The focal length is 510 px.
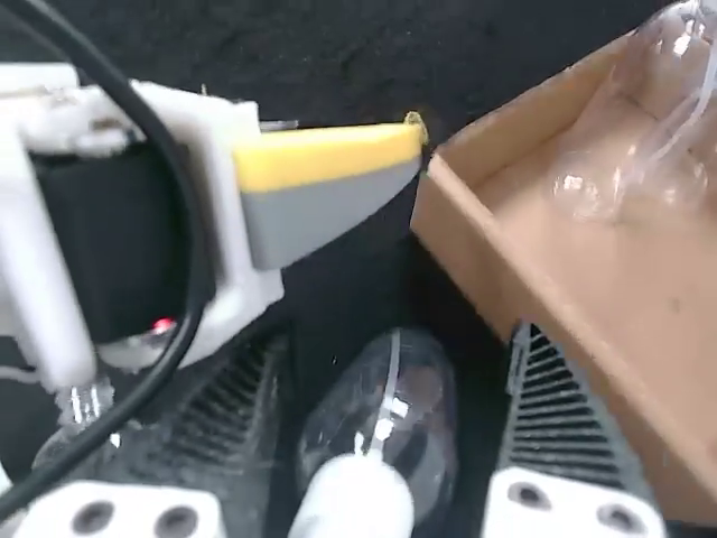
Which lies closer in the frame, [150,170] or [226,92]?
[150,170]

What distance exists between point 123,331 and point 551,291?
136 millimetres

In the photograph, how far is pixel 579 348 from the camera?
0.557 feet

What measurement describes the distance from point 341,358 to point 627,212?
0.15 m

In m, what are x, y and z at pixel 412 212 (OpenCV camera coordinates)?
(0.027, -0.023, 0.229)

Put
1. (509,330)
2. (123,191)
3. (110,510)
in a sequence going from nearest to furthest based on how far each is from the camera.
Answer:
(110,510)
(123,191)
(509,330)

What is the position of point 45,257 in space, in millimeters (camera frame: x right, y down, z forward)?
(-50, -1, 83)

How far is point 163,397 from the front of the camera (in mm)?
210

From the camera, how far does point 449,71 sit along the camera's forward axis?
0.919ft

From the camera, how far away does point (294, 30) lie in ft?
0.96

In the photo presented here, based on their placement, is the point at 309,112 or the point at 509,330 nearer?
the point at 509,330

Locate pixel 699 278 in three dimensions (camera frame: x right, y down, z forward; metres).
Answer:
(0.156, 0.007, 0.229)

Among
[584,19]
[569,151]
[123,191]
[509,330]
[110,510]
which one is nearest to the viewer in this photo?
[110,510]

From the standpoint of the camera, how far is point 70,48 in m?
0.08

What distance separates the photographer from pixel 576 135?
25.9 centimetres

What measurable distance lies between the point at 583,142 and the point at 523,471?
0.718 feet

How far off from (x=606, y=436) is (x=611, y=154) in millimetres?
203

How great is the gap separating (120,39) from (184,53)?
0.129ft

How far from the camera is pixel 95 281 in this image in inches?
3.56

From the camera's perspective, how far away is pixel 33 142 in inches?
3.36

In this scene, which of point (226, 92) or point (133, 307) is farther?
point (226, 92)

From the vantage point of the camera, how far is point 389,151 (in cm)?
12.3

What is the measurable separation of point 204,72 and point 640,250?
9.47 inches
